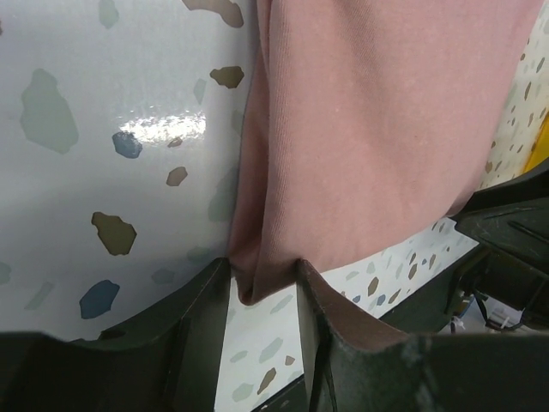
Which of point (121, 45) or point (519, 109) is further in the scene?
point (519, 109)

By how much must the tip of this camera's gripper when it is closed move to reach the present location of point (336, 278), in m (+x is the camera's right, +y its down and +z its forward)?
(0.046, 0.023, 0.078)

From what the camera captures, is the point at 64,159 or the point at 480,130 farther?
the point at 480,130

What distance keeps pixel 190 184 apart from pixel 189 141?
0.64 inches

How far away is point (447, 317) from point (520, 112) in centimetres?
28.0

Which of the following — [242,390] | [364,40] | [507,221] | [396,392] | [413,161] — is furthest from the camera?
[507,221]

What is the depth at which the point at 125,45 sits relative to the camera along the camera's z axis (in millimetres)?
93

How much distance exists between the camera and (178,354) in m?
0.070

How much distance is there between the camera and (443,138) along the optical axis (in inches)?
7.39

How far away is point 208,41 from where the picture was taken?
0.108 metres

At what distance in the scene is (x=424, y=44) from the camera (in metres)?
0.149

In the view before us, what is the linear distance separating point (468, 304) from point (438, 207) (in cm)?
39.8

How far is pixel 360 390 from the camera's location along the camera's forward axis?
5.0 cm

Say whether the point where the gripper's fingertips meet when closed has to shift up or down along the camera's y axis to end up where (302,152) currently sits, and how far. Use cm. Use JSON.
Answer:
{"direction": "up", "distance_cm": 4.6}

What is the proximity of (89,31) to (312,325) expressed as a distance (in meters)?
0.094

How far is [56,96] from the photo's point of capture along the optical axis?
3.43 inches

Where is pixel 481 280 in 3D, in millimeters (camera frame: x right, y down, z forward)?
(275, 97, 452)

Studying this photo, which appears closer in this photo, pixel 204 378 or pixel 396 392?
pixel 396 392

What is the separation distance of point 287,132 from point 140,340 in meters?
0.082

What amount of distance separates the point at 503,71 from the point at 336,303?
0.694 ft

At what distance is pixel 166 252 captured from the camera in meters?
0.129

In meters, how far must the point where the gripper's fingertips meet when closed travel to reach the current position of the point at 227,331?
0.050

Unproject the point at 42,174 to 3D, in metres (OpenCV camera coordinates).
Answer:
(-0.066, -0.009, 0.092)

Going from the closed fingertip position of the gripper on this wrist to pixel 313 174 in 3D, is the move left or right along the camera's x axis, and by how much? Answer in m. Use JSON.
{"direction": "right", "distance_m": 0.022}

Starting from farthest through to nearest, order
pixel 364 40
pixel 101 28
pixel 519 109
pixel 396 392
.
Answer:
1. pixel 519 109
2. pixel 364 40
3. pixel 101 28
4. pixel 396 392

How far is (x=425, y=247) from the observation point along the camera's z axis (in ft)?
1.043

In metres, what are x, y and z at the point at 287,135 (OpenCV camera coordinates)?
(0.003, -0.026, 0.120)
